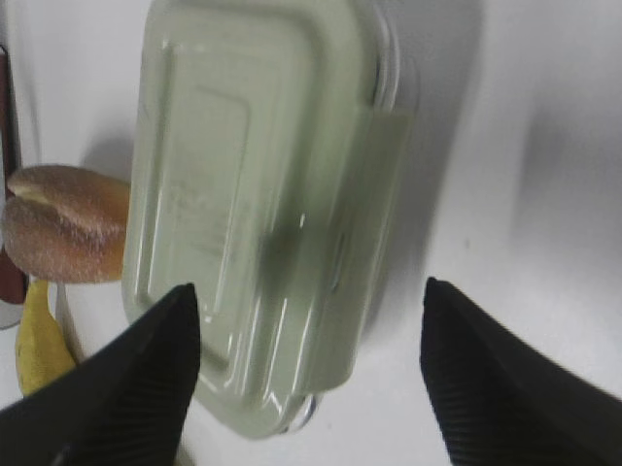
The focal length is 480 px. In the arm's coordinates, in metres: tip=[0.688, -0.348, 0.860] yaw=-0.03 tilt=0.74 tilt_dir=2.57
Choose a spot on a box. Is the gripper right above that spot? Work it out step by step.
Box: pixel (253, 194)
Spot straight below the gripper: (424, 271)
Offset right in the image ≈ -0.036 m
Offset up in the image ≈ 0.029 m
Image right, in the arm's axes = (cos(yaw), sin(yaw)) = (cos(-0.03), sin(-0.03)) = (1.000, -0.030)
Image up, in the arm's axes = (-sin(yaw), cos(yaw)) = (0.030, 1.000)
Move = offset right × image right + offset up × image up = -0.036 × (1.000, -0.030) + 0.029 × (0.030, 1.000) = (-0.035, 0.030) m
New position = tip + move = (0.688, -0.348) + (-0.035, 0.030) = (0.653, -0.318) m
Distance to move = √((-0.035)² + 0.030²) = 0.046 m
Lined up (within 0.02 m)? 0.046 ≥ 0.02, so no
